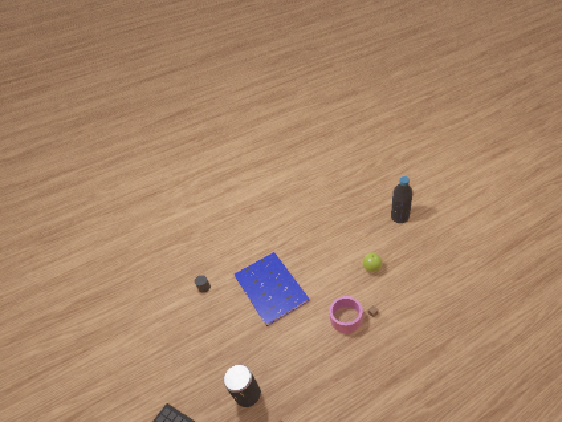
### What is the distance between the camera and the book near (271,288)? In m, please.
Roughly 1.22 m.

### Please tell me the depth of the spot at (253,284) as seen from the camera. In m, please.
Roughly 1.24 m.

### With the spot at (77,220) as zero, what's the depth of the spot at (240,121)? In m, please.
Roughly 0.29 m.

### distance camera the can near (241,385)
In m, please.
Roughly 0.92 m.

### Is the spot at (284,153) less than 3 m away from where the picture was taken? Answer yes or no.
Yes.

